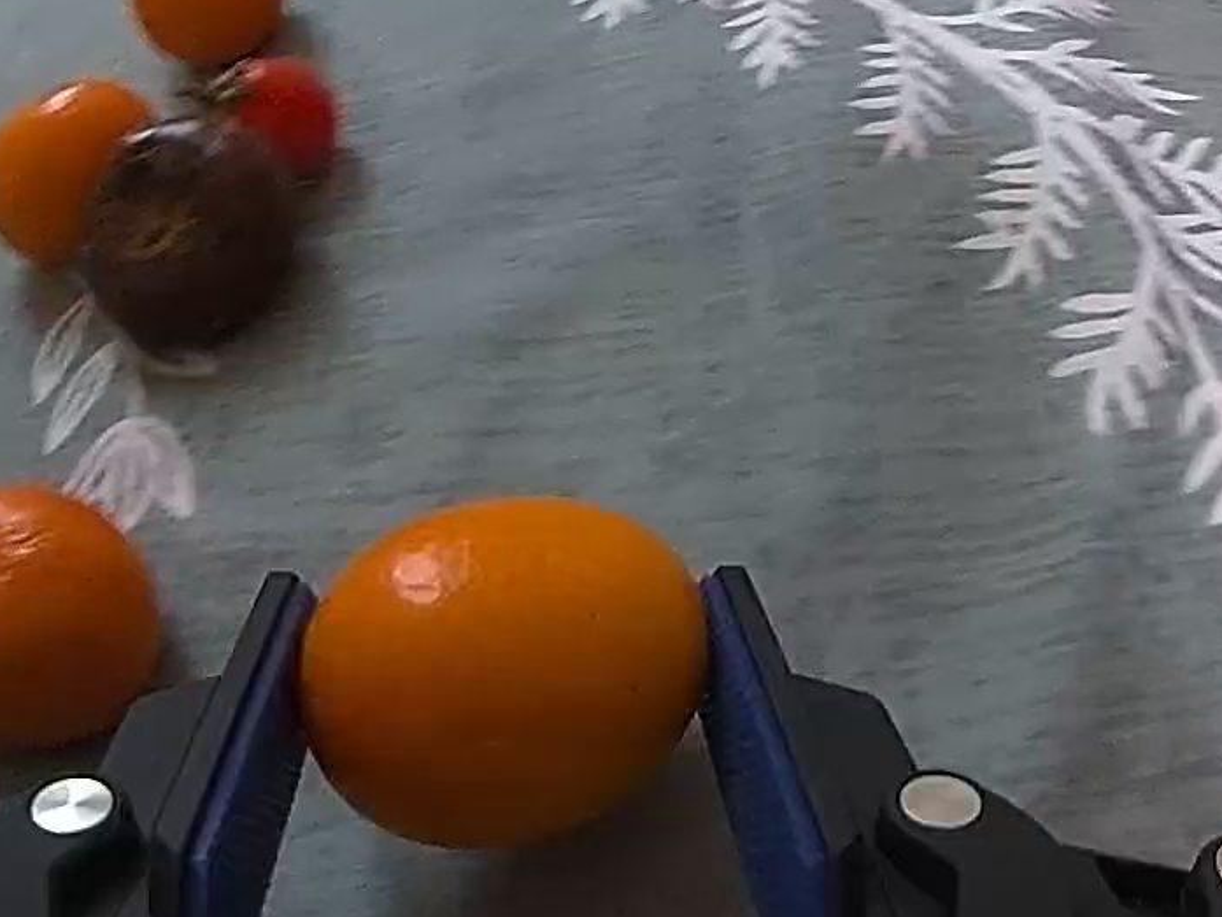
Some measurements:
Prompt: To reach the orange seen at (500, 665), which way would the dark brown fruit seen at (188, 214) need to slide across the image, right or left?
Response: Right.

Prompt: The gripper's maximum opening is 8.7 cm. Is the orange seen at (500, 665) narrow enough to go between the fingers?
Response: Yes.

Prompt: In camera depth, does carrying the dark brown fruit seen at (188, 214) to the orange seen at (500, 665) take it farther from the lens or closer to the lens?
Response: Closer.

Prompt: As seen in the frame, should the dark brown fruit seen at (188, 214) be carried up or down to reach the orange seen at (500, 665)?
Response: Down.

